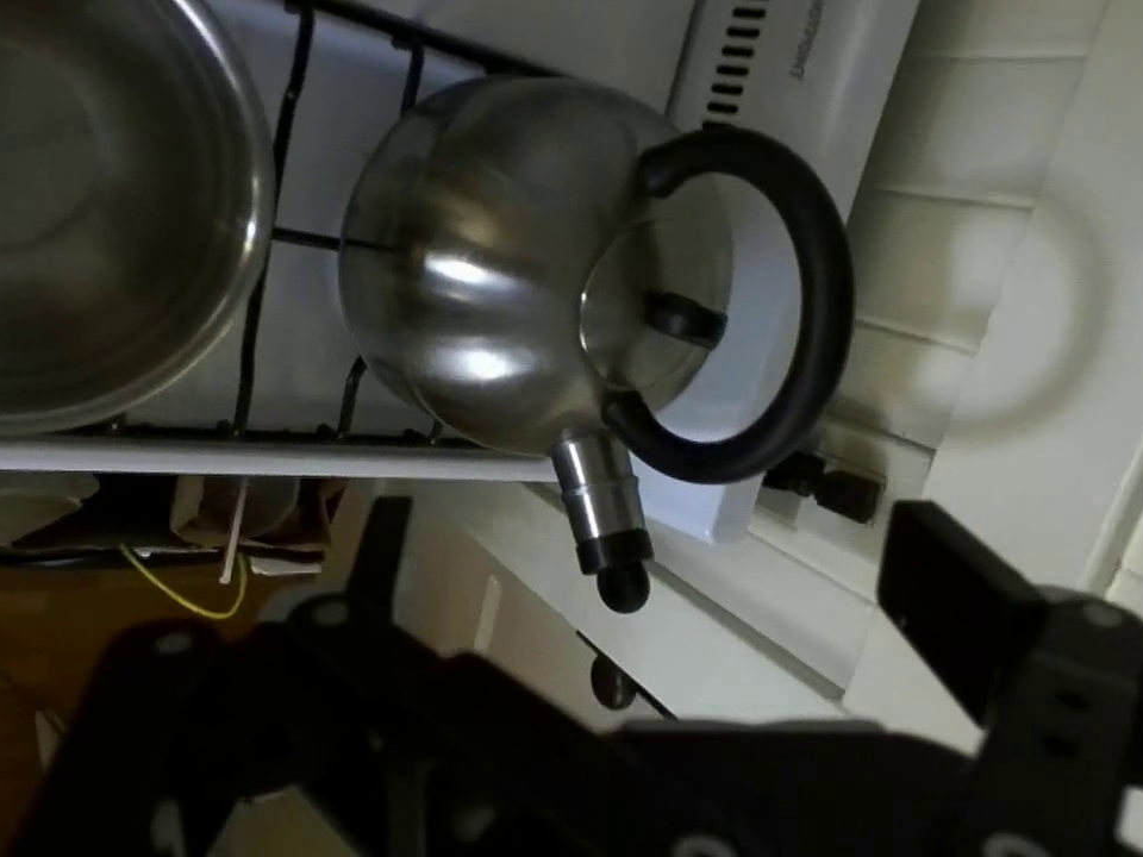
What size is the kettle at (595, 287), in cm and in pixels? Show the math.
True size ≈ 18.6 cm
Opposite edges: (454, 430), (750, 131)
Size in the image = √((750 - 454)² + (430 - 131)²) = 421 px
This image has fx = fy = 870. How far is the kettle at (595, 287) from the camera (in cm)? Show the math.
Depth = focal length × true size / size in the image = 870 × 18.6 / 421 = 38.4 cm
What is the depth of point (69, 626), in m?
1.411
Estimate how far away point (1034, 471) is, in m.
0.467
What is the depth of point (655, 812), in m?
0.073
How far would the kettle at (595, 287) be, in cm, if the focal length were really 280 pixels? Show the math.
Depth = focal length × true size / size in the image = 280 × 18.6 / 421 = 12.4 cm
